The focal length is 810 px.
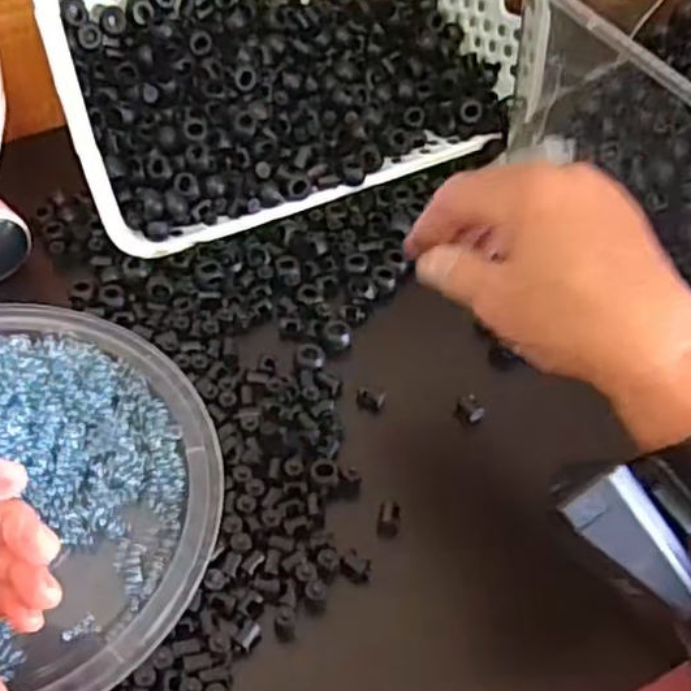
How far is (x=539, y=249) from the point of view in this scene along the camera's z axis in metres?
0.331

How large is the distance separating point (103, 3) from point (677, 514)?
1.424ft

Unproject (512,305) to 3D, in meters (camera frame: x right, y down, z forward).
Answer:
(0.067, -0.015, 0.340)

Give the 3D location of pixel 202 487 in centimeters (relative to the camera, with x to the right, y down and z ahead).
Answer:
(-7.1, 7.0, 39.0)

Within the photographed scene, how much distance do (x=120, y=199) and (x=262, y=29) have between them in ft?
0.507

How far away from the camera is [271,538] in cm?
37.8

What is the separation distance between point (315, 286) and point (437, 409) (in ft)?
0.341

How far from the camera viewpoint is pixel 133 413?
413 mm

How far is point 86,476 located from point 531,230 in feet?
0.774

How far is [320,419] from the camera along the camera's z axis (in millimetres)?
424

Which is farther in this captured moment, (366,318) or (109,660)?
(366,318)

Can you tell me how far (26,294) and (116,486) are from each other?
0.175 m

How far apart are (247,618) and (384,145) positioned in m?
0.329

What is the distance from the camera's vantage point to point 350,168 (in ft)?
1.736

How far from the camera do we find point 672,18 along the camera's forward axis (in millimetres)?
556

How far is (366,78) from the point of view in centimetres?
56.9

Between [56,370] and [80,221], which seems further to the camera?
[80,221]

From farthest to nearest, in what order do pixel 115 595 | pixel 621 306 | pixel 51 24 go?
pixel 51 24, pixel 115 595, pixel 621 306

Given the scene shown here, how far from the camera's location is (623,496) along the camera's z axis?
12.20 inches

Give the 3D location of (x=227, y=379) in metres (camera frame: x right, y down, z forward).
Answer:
(-0.065, 0.019, 0.438)

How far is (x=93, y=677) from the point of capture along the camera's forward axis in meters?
0.328

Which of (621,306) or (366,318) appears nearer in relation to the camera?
(621,306)

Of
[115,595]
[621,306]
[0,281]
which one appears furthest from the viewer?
[0,281]
